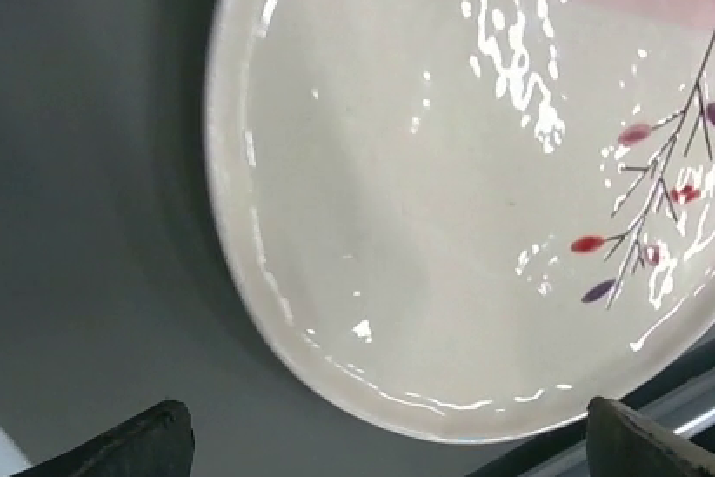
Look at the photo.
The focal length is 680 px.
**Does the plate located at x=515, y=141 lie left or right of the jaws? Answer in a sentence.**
From the hand's current position, the plate located at x=515, y=141 is to the right.

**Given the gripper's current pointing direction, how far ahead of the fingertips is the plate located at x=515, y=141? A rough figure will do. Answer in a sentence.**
Measured along the approach axis, the fingertips are short of the plate located at x=515, y=141 by 8 centimetres.

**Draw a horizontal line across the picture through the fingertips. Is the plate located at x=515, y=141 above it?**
Yes.

